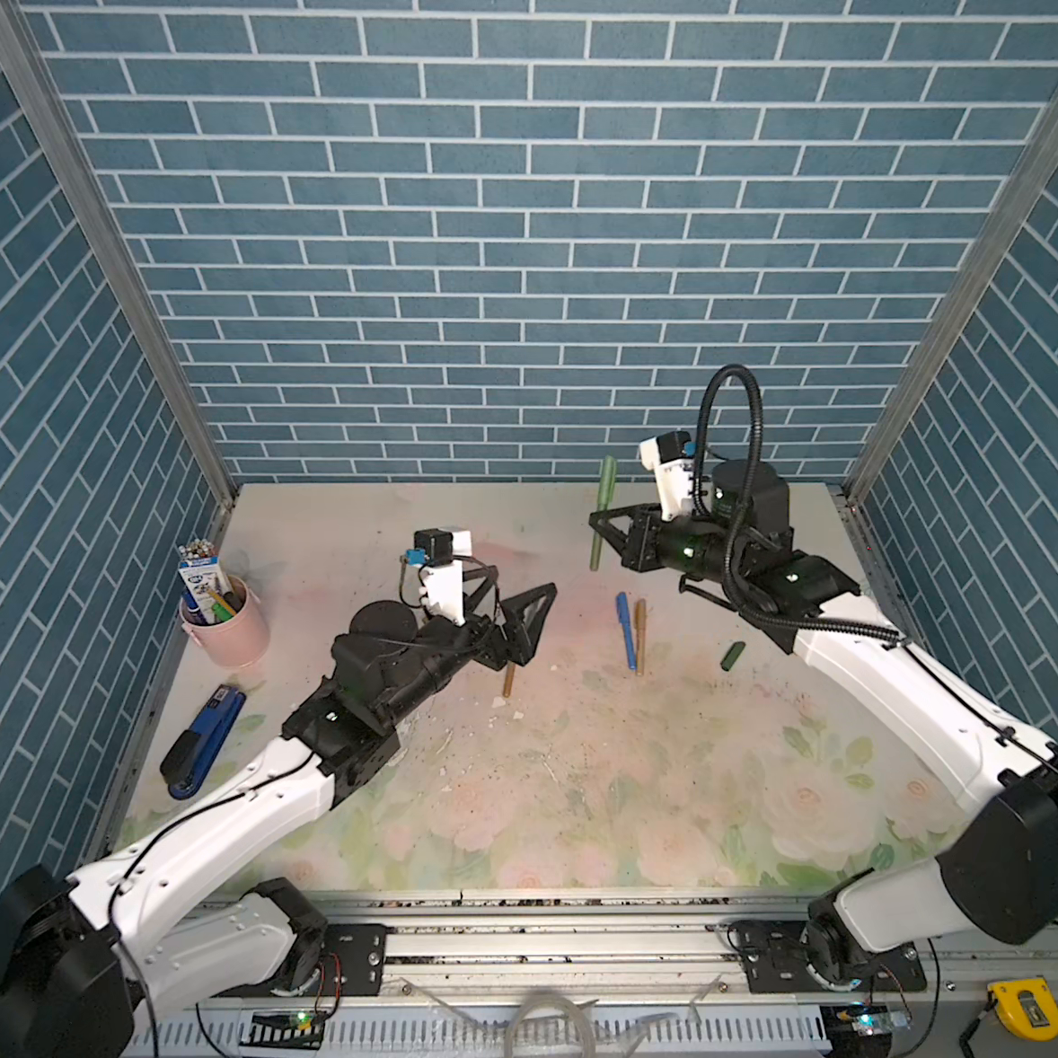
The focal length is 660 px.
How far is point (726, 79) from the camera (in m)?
0.765
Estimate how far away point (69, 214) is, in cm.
84.5
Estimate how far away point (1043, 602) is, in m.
0.835
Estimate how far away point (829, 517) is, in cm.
122.4
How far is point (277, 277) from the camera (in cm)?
95.3
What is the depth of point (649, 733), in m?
0.935
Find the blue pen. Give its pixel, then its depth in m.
(621, 603), 1.068 m
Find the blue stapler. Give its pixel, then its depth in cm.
(187, 764), 86.5 cm
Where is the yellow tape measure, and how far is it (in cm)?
(1029, 1008), 70.7 cm
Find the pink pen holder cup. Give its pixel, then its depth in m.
(240, 641), 0.951 m
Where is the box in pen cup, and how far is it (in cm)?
(206, 585), 89.4 cm
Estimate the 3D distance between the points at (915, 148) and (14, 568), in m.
1.190
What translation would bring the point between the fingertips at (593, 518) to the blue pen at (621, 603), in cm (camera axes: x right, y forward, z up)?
8.0, 29.6, -12.4
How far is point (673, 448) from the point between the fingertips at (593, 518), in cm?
13.4
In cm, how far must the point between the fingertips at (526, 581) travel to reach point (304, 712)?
26.5
